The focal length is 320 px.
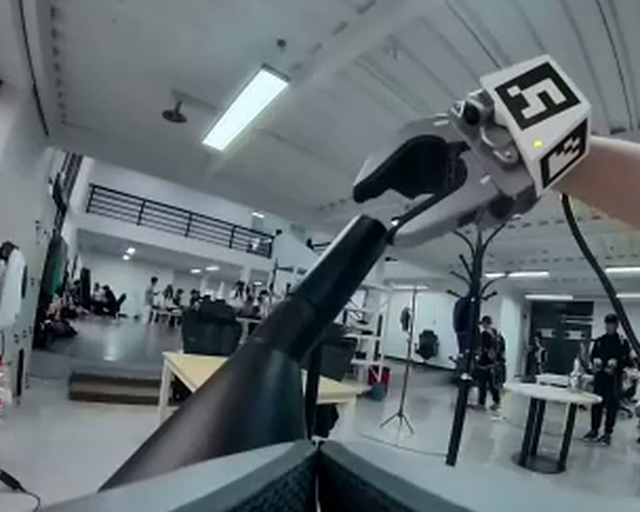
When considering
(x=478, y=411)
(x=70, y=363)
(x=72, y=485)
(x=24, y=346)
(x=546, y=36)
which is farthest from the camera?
(x=478, y=411)

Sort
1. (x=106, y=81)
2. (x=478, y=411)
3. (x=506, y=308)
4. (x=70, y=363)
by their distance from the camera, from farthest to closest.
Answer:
(x=506, y=308), (x=478, y=411), (x=70, y=363), (x=106, y=81)

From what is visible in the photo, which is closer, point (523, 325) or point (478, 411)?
point (478, 411)

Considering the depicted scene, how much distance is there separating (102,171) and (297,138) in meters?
3.61

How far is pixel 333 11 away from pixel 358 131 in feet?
4.24

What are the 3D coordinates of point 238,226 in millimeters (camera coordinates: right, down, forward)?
(-1300, -485, 5026)

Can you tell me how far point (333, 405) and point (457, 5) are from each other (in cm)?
258.4

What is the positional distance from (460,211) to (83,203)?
5.92 m

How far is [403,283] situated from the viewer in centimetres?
495.4

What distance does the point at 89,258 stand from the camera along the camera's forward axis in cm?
464.6

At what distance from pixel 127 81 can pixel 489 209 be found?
10.193 ft

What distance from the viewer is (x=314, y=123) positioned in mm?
2831

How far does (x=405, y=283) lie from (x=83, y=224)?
5.20 meters

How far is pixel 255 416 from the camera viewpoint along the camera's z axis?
188 millimetres

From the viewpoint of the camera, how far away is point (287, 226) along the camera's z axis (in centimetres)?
501.2

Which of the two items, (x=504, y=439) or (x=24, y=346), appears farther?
(x=504, y=439)

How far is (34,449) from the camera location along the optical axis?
1.39 m

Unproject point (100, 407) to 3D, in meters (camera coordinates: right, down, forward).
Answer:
(-2.051, 1.381, 2.391)

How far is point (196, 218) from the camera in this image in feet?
16.66

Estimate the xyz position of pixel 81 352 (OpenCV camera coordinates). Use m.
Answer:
(-2.847, 1.109, 3.126)

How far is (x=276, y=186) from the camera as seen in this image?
4.34 metres

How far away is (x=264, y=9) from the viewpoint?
165.7 cm

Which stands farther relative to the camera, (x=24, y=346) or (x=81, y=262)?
(x=81, y=262)
